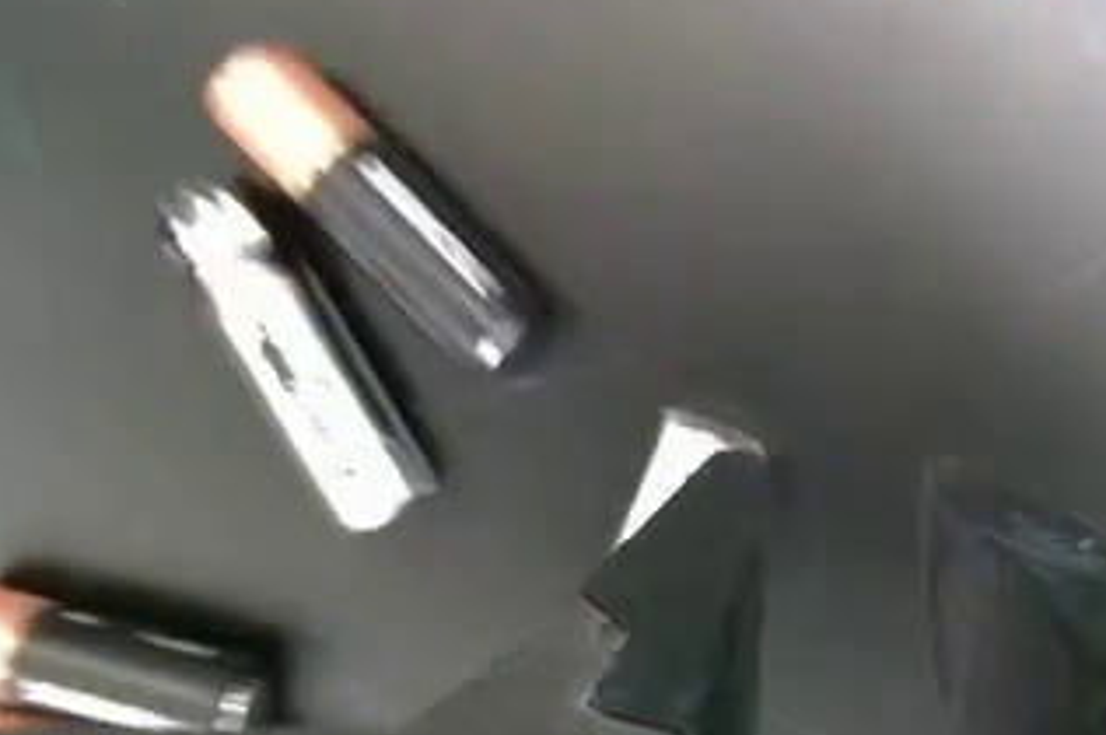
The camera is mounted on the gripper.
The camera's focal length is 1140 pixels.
**Question:** Planning a pinch grasp on the silver battery near (281,323): how wide is it in cm?
**Answer:** 1.5

**Question:** For a 2.9 cm opening, is the copper-topped Duracell battery near (306,138) narrow enough?
**Answer:** yes

**Question:** Need depth of the copper-topped Duracell battery near (306,138) from the camera. Use cm.
**Answer:** 14.8

**Question:** I'd like the real length of the copper-topped Duracell battery near (306,138), please. Use cm.
**Answer:** 5.5

**Question:** What's the real length of the silver battery near (281,323), longest dimension in cm?
**Answer:** 5.2

